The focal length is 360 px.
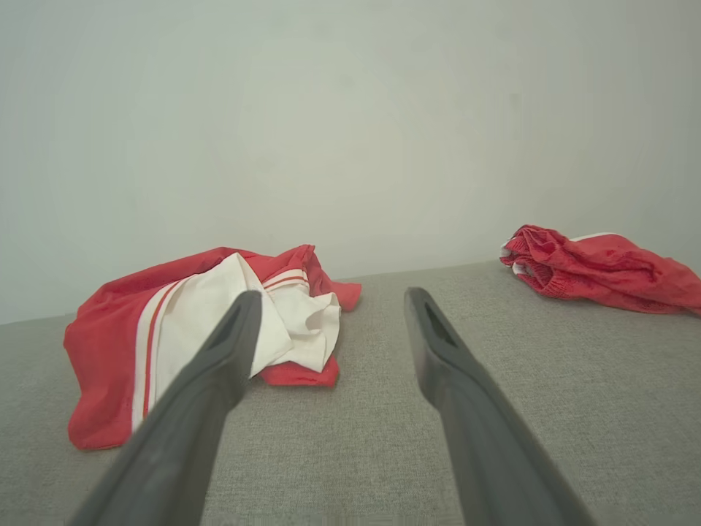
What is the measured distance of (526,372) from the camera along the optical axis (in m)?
0.271

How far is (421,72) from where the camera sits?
0.558 meters

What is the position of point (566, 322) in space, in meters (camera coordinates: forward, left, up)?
(0.324, -0.198, -0.054)

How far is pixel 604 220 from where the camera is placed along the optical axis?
0.612m

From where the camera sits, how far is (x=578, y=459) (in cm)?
20.2

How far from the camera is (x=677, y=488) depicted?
0.179 meters

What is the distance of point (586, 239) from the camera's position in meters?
0.443

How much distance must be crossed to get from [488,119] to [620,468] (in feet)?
1.685

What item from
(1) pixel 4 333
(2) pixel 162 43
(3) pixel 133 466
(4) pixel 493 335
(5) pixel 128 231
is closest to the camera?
(3) pixel 133 466

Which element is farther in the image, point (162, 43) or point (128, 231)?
point (128, 231)

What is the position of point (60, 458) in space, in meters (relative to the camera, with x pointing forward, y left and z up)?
(0.246, 0.217, -0.145)

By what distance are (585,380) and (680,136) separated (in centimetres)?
54.8

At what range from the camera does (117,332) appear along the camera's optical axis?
0.909 feet

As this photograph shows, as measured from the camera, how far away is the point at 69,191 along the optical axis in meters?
0.633

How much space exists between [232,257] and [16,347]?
13.15 inches

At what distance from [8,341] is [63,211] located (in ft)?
0.948

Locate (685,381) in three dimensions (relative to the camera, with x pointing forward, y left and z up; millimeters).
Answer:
(245, -240, -85)

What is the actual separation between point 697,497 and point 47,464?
41.7 centimetres

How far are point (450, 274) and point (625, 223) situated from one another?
1.252ft

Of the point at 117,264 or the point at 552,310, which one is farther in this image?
the point at 117,264

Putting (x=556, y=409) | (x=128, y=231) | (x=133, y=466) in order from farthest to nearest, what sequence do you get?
1. (x=128, y=231)
2. (x=556, y=409)
3. (x=133, y=466)

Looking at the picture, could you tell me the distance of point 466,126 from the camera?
0.577 m

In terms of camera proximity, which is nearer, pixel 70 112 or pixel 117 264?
pixel 70 112
